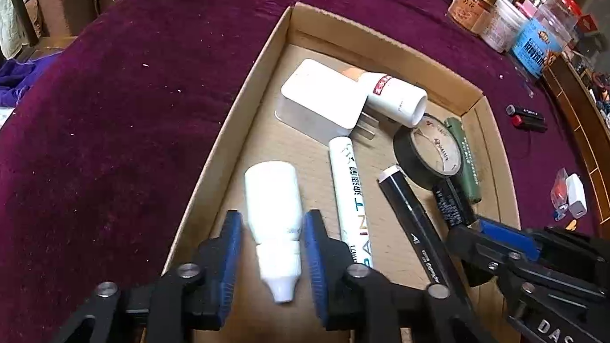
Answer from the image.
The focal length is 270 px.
> Which way, left or right, should the white cylinder be dragged across the image to reach the white bottle? Return JSON.
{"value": "left"}
> Check this for me: is the white bottle narrower than 4 centimeters? Return JSON.
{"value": true}
> From the white charger, is the green lighter down or up in the frame? Return JSON.
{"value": "down"}
> To bring the green lighter to the white paint marker at pixel (351, 192), is the motion to the right or to the left in the image? Return JSON.
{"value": "left"}
> Moving the green lighter horizontally to reach the cardboard tray at pixel (260, 72): right or left? Return JSON.
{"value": "left"}
